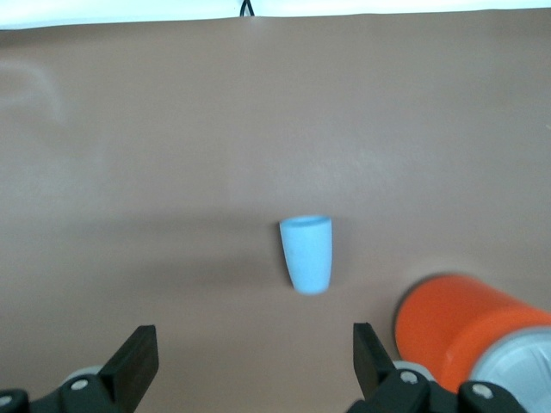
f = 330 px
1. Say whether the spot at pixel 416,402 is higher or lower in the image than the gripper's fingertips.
Lower
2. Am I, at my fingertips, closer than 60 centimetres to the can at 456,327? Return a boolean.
True
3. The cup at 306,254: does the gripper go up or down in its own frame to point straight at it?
Down
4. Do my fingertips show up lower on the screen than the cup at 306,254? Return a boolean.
True
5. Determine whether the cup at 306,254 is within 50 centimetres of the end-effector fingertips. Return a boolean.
True
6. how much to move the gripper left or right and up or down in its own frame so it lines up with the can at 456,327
22.6 centimetres to the right, 10.9 centimetres down
